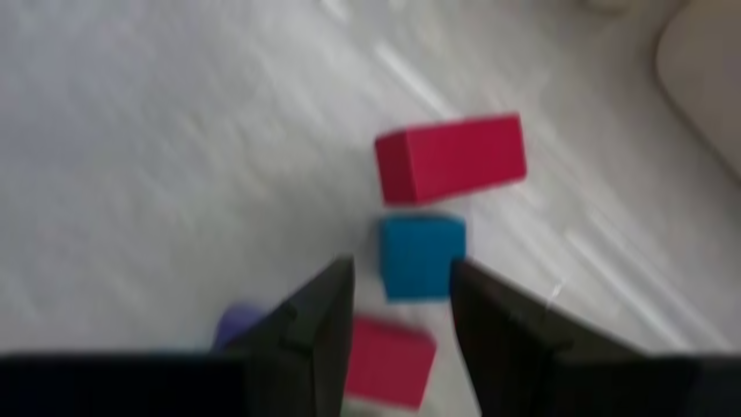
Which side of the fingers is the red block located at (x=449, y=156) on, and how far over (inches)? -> 0.8 right
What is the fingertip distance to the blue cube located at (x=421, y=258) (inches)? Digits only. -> 1.3
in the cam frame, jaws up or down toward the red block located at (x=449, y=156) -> up
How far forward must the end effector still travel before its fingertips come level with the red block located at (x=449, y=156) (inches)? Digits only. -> 2.0
